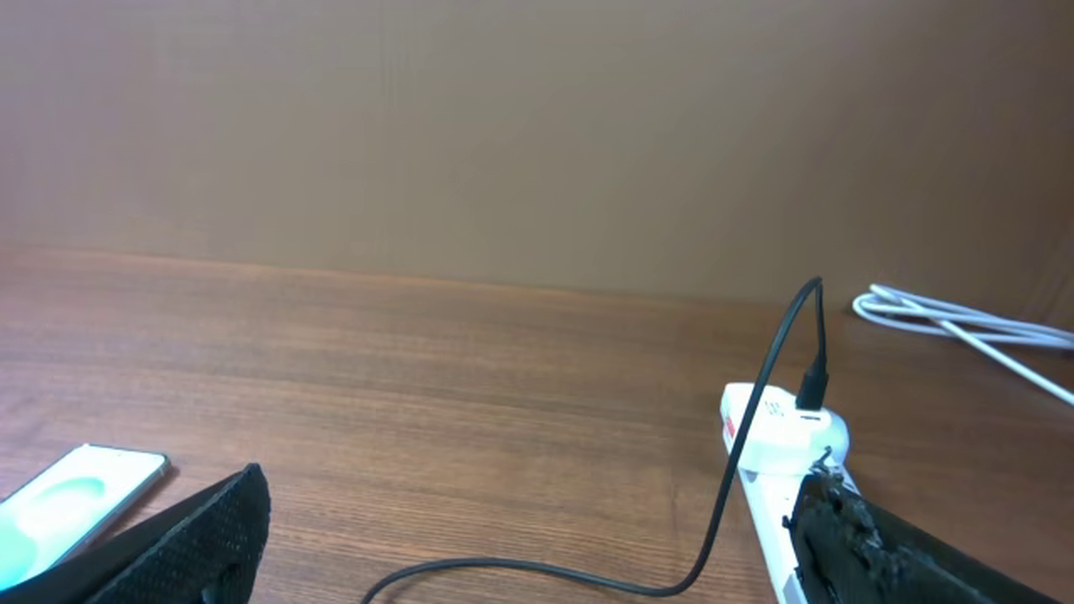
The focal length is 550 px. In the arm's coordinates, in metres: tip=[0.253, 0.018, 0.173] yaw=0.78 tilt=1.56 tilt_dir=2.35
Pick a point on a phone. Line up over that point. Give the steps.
Phone: at (69, 504)
Where the gripper would land: below the image
Error right in the image ≈ -0.260 m
Error up in the image ≈ 0.158 m
Image right, in the arm's axes = (cos(yaw), sin(yaw)) = (cos(0.78), sin(0.78)) = (0.711, 0.703)
Image up, in the arm's axes = (-sin(yaw), cos(yaw)) = (-0.703, 0.711)
Move = error right · image right + error up · image up = -0.260 · (0.711, 0.703) + 0.158 · (-0.703, 0.711) = (-0.296, -0.070) m
Goal = tip + move = (0.253, 0.018) + (-0.296, -0.070) = (-0.043, -0.052) m
Length of the move = √((-0.296)² + (-0.070)²) = 0.304 m
Already lined up (within 0.02 m)? 0.304 ≥ 0.02, so no
